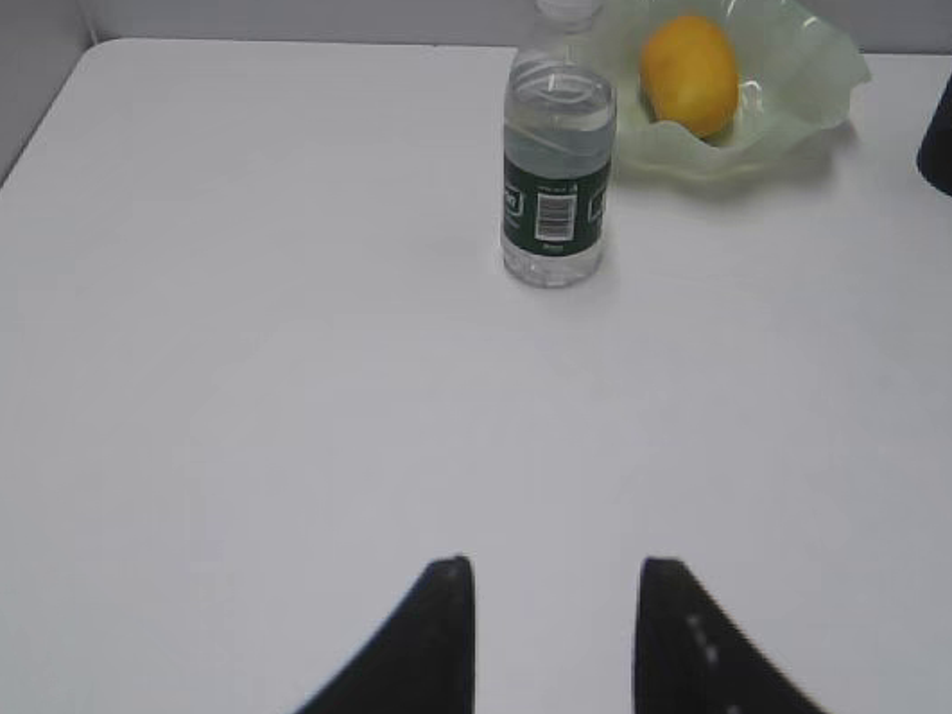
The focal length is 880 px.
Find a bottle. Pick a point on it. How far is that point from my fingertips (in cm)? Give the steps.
Where the fingertips would meet: at (550, 616), depth ≈ 12.0 cm
Bottle: at (554, 160), depth ≈ 44.7 cm
Ahead = object depth − fingertip depth = 44.7 − 12.0 = 32.7 cm
Right of the fingertips ≈ 0.8 cm
Down from the fingertips ≈ -14.5 cm
Total distance = √(ahead² + right² + down²) = √(32.7² + 0.8² + (-14.5)²) = 35.8 cm
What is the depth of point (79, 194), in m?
0.546
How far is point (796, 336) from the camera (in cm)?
48.7
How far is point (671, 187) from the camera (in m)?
0.575
